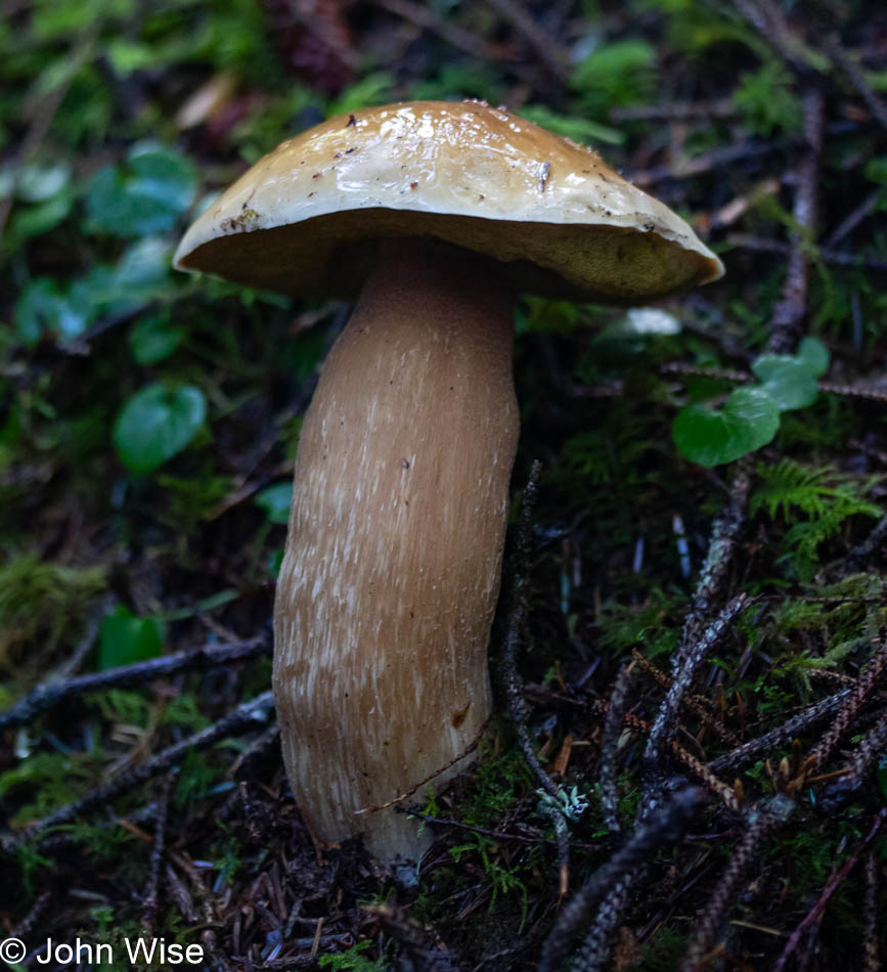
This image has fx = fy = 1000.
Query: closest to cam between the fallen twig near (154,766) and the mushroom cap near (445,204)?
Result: mushroom cap
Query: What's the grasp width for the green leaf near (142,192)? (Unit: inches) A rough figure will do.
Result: 1
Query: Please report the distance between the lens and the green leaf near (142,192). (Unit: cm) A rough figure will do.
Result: 30
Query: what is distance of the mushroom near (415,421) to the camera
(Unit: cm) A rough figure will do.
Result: 22
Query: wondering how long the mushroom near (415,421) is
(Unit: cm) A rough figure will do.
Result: 16
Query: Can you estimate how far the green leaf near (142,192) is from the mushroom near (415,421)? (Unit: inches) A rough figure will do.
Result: 6
